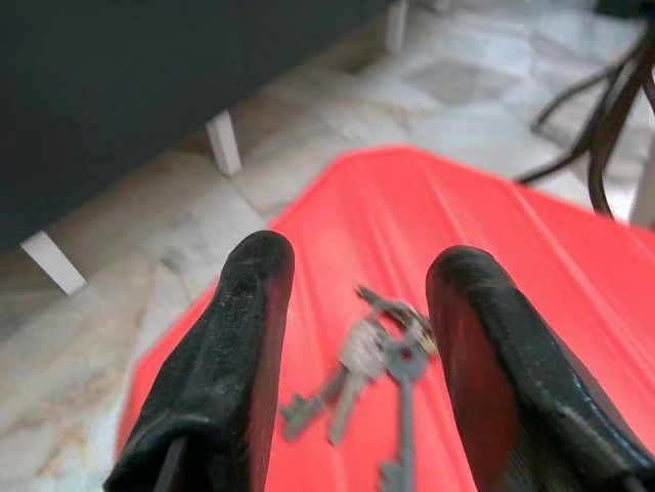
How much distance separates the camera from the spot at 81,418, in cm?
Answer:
61 centimetres
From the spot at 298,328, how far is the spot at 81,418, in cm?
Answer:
58 centimetres
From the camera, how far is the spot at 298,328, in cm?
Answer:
20 centimetres
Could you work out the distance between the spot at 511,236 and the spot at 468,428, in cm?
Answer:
19 centimetres
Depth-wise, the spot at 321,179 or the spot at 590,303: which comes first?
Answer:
The spot at 590,303
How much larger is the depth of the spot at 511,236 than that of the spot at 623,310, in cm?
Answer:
3 centimetres
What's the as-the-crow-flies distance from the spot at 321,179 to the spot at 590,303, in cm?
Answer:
17 centimetres
